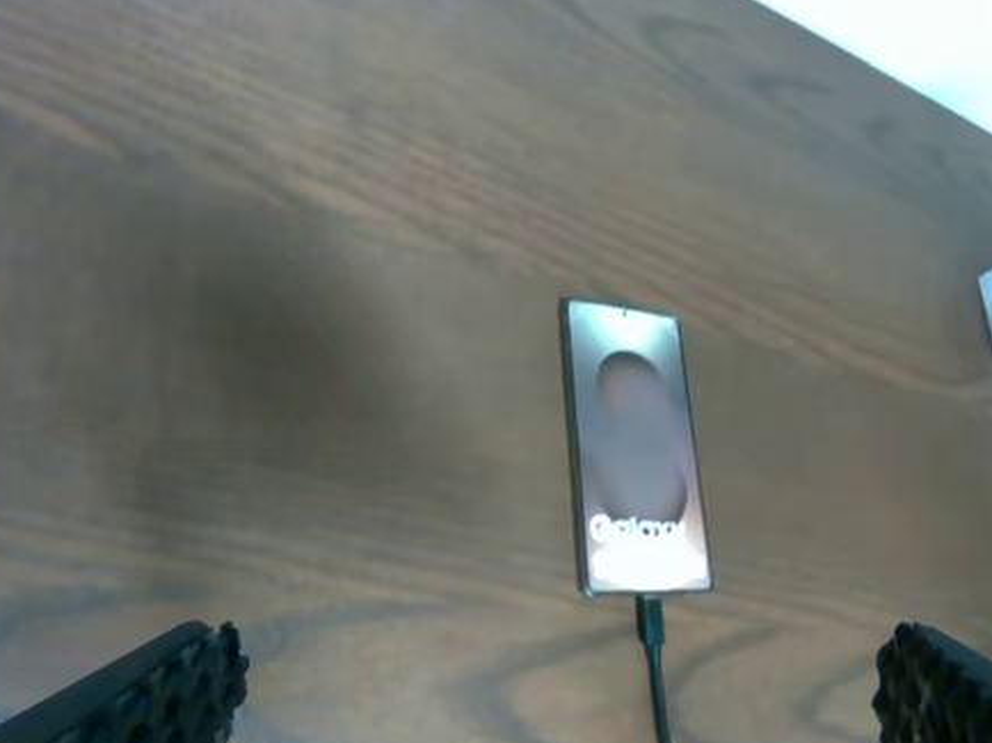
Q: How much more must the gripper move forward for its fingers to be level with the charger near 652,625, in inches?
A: ~8.4 in.
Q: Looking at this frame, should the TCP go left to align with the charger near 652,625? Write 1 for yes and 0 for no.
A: 0
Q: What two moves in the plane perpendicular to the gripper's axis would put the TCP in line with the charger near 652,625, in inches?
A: Right: 1.8 in, then down: 7.5 in.
